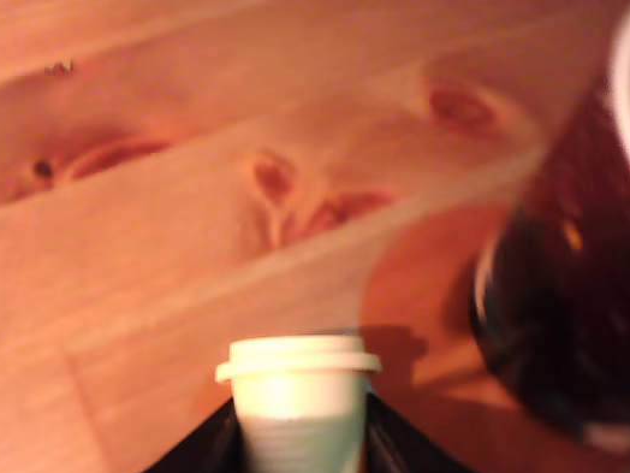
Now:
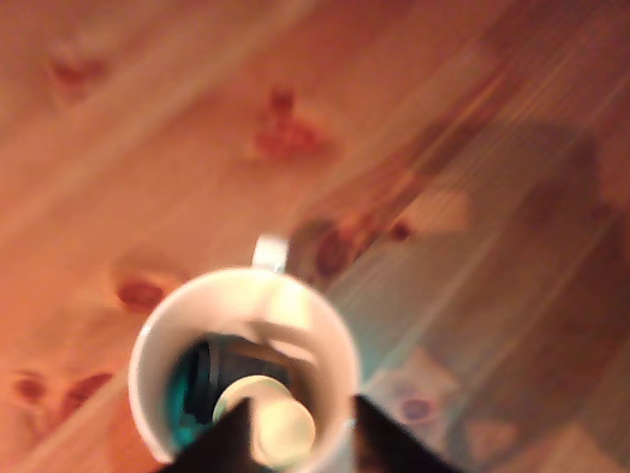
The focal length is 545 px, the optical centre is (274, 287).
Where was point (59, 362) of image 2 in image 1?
[322, 160]
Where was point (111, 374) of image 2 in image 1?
[391, 201]
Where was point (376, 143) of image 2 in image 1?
out of view
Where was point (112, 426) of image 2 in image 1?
[378, 272]
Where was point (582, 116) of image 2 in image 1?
out of view
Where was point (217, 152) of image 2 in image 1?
out of view
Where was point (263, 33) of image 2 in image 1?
out of view
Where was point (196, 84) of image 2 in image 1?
out of view
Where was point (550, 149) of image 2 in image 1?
out of view
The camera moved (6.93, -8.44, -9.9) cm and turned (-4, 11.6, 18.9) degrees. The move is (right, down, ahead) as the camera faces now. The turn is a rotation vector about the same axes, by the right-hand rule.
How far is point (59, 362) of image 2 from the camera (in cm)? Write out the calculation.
Match in image 1: (322, 160)
Lens distortion: small
With the camera's turn undone = (322, 160) rotated by (4, -11.6, -18.9) degrees = (161, 128)
Shift in y = 128 - 362 = -234 px
Pixels from centre = 128 - 287 = -159 px
Depth = (focal length * move down - pixels from centre * move ahead) / shift = (545 * (-8.44) - (-159) * (-9.9)) / (-234) = (-4599.8 - 1574.1) / (-234) = -6173.9 / (-234) = 26.4 cm
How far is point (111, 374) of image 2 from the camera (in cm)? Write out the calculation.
Match in image 1: (391, 201)
Lens distortion: small
With the camera's turn undone = (391, 201) rotated by (4, -11.6, -18.9) degrees = (242, 148)
Shift in y = 148 - 374 = -226 px
Pixels from centre = 148 - 287 = -139 px
Depth = (focal length * move down - pixels from centre * move ahead) / shift = (545 * (-8.44) - (-139) * (-9.9)) / (-226) = (-4599.8 - 1376.1) / (-226) = -5975.9 / (-226) = 26.4 cm
